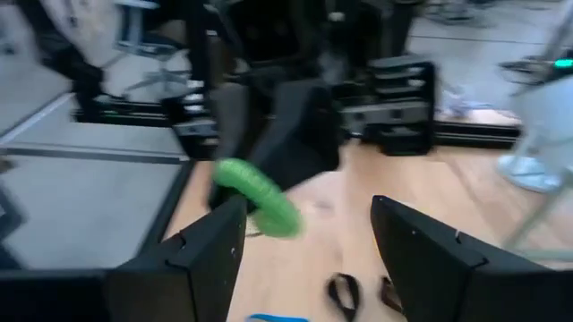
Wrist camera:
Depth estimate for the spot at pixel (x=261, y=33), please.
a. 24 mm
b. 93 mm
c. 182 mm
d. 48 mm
c

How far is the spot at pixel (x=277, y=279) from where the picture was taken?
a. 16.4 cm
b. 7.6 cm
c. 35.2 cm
c

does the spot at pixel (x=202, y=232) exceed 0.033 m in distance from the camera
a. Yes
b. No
a

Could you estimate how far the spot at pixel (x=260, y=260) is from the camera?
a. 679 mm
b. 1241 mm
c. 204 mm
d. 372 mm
d

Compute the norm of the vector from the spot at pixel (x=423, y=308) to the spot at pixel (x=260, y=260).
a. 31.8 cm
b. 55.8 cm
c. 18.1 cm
a

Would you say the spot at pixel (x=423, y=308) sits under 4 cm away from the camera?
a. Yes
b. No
b

